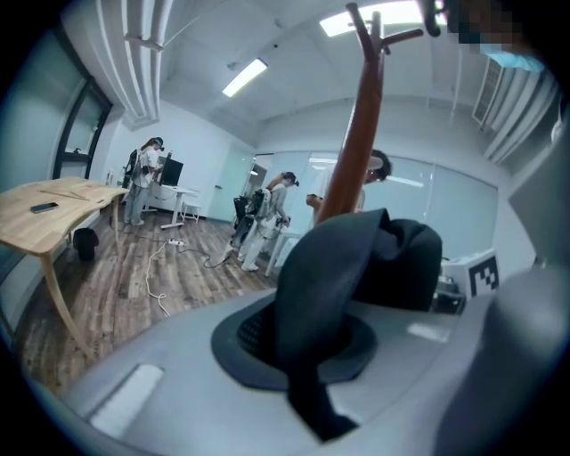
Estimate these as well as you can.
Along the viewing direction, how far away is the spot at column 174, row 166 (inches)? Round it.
Around 82 inches.
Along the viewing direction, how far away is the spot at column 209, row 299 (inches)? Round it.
Around 47 inches.
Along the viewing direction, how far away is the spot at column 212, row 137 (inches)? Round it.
Around 119 inches.
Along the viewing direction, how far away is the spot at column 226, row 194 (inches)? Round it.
Around 151 inches.
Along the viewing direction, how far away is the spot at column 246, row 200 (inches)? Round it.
Around 105 inches.
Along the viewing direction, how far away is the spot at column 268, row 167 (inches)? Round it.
Around 141 inches.
